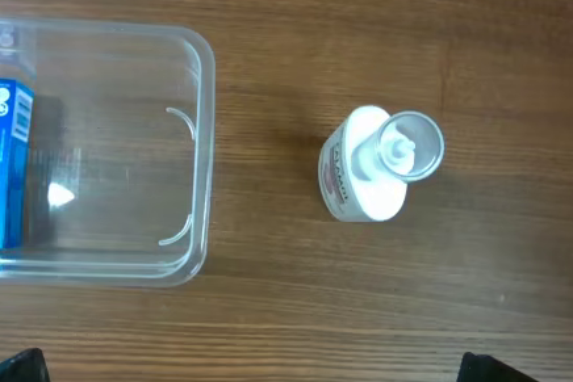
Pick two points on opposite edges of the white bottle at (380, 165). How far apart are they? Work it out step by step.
Real span ≈ 4.8 cm
Opposite edges: (339, 128), (406, 189)
Apparent span = sqrt((406 - 339)^2 + (189 - 128)^2) = 91 px
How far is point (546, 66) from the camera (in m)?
0.329
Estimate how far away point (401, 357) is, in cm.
31.7
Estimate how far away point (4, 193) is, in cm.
27.1
